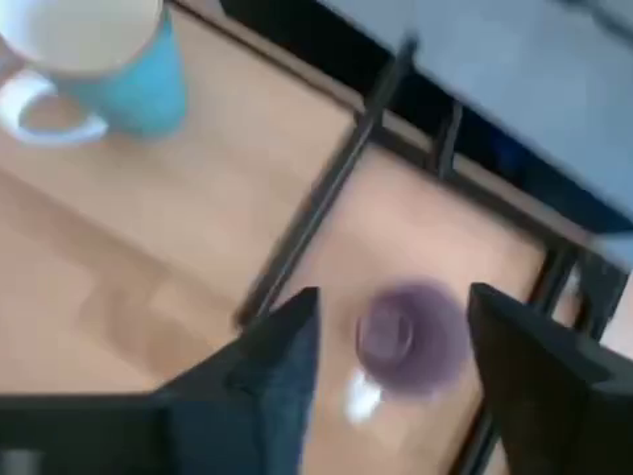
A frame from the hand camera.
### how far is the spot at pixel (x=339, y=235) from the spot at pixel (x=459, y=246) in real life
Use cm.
11.9 cm

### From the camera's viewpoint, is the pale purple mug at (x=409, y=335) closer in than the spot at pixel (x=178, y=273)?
Yes.

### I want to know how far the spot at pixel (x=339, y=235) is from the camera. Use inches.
The spot at pixel (x=339, y=235) sits about 16.1 in away.

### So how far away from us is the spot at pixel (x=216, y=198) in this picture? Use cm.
Its depth is about 36.7 cm.

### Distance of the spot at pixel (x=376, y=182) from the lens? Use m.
Roughly 0.420 m.

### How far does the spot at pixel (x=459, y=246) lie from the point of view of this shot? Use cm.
The spot at pixel (x=459, y=246) sits about 41.2 cm away.

